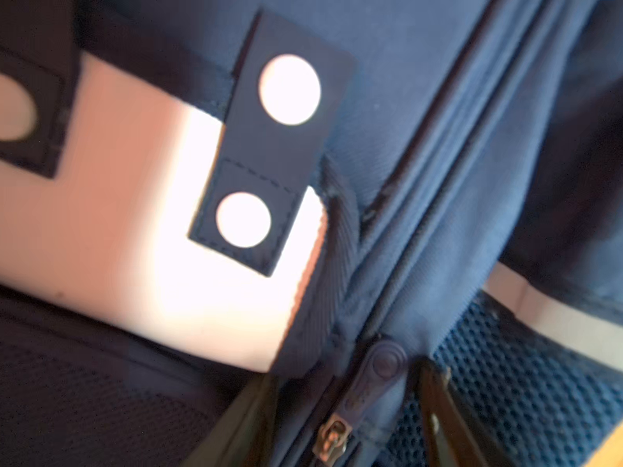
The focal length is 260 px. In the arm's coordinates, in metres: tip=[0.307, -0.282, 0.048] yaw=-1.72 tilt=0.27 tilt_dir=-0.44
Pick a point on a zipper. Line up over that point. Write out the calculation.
Zipper: at (393, 359)
Where the gripper would land: (344, 376)
Offset right in the picture ≈ 0.015 m
Offset up in the picture ≈ 0.012 m
Picture right, in the arm's axes = (cos(yaw), sin(yaw)) = (cos(-1.72), sin(-1.72)) = (-0.149, -0.989)
Picture up, in the arm's axes = (-sin(yaw), cos(yaw)) = (0.989, -0.149)
Move = offset right * picture right + offset up * picture up = 0.015 * (-0.149, -0.989) + 0.012 * (0.989, -0.149) = (0.010, -0.017) m
New position = tip + move = (0.307, -0.282) + (0.010, -0.017) = (0.317, -0.299) m
Length of the move = sqrt(0.010^2 + (-0.017)^2) = 0.01972 m
Lined up before the move (within 0.02 m)? 0.01972 < 0.02, so yes
